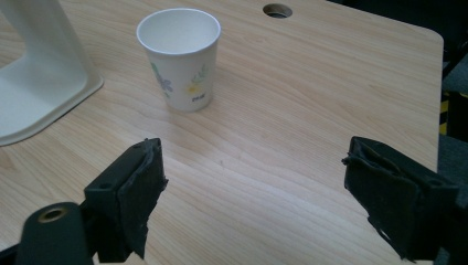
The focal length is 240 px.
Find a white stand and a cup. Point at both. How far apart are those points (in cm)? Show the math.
White stand: at (49, 80), depth ≈ 26.2 cm
Cup: at (179, 31), depth ≈ 23.9 cm
Difference in the image plane ≈ 15.5 cm
Depth difference = 26.2 - 23.9 = 2.3 cm
Total distance = sqrt(difference in the image plane^2 + depth difference^2) = sqrt(15.5^2 + 2.3^2) = 15.7 cm
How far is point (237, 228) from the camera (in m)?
0.191
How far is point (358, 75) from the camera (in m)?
0.310
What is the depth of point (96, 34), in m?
0.337
